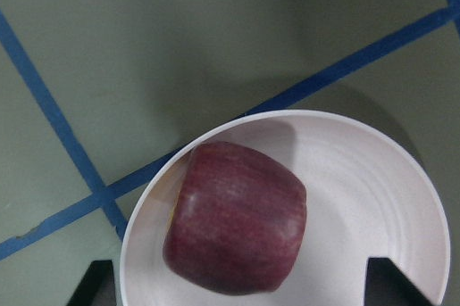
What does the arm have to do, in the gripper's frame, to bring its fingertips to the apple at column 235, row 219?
Left 0.0 cm, up 0.9 cm, forward 3.1 cm.
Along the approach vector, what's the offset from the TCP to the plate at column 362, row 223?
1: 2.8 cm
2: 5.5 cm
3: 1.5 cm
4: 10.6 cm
4
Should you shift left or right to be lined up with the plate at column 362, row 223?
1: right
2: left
1
